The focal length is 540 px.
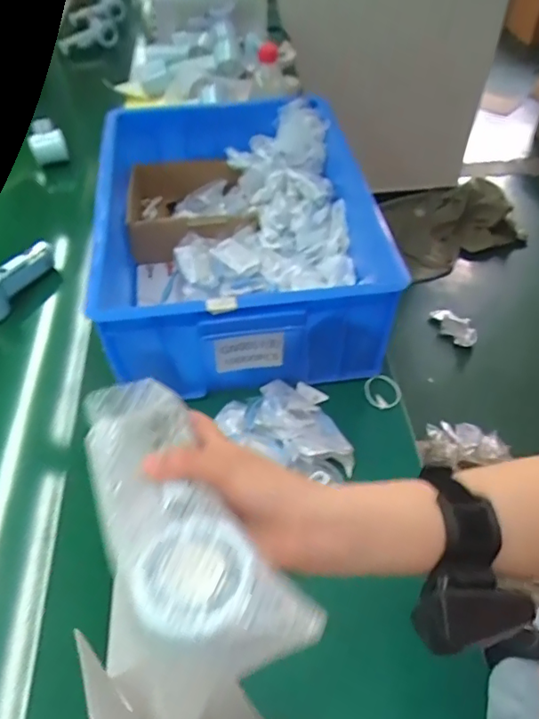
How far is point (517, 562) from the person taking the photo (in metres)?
0.335

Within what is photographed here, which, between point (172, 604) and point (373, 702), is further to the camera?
point (373, 702)

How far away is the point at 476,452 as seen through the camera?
53.74 inches

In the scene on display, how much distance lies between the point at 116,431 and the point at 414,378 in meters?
1.625

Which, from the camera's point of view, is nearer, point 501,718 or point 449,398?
point 501,718

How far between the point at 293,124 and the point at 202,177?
0.586 ft

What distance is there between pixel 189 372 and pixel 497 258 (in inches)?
66.68

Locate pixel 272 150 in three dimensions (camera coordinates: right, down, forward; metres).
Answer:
(0.005, -0.316, 0.817)

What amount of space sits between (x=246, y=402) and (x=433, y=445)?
0.871m

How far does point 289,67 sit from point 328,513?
1221mm

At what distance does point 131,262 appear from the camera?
2.576 feet

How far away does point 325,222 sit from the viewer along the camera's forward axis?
0.793 m

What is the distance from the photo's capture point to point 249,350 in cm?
63.4

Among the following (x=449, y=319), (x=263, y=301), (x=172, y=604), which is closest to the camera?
(x=172, y=604)

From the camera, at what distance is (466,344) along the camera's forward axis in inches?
66.64

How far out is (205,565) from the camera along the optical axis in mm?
261

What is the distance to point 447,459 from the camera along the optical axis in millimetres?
1342

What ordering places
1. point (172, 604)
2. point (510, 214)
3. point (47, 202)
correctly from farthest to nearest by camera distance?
1. point (510, 214)
2. point (47, 202)
3. point (172, 604)

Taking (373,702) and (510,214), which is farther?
(510,214)

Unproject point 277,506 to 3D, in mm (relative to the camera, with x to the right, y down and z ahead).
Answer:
(4, 82, 300)

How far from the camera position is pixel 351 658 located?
58.2 cm

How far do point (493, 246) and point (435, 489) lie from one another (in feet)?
6.173

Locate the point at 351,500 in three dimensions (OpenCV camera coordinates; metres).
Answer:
(0.047, 0.081, 0.310)
